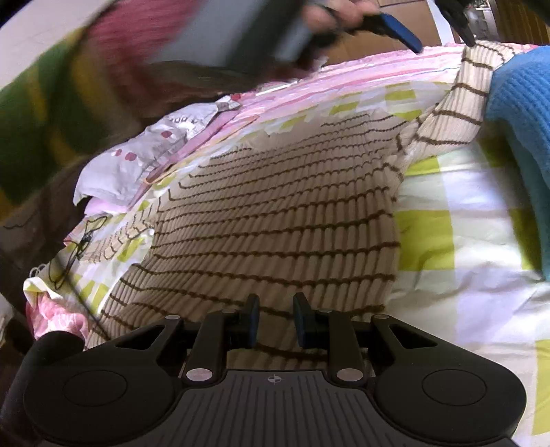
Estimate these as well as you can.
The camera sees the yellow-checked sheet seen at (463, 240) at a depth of 153 millimetres.
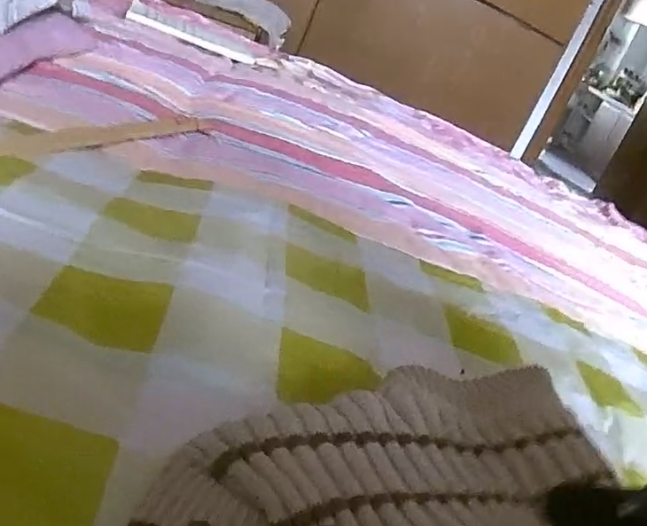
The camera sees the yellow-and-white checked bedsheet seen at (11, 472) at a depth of 188 millimetres.
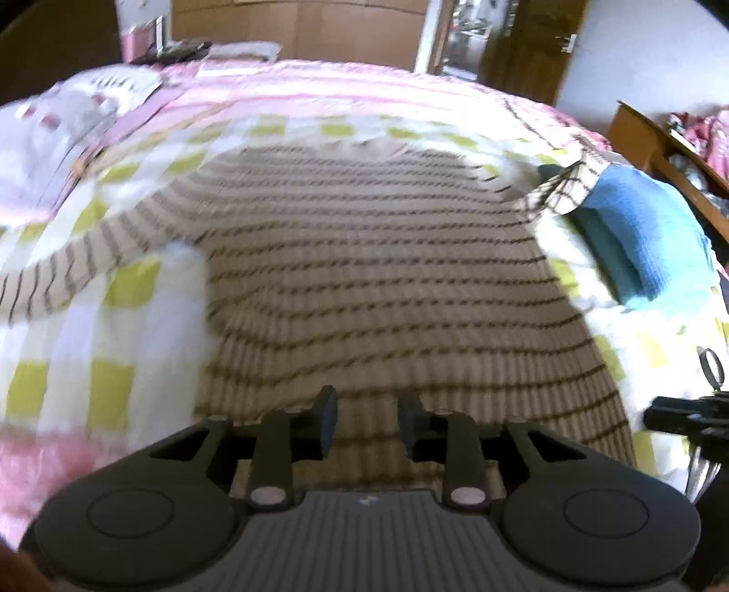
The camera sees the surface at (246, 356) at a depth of 227 millimetres.
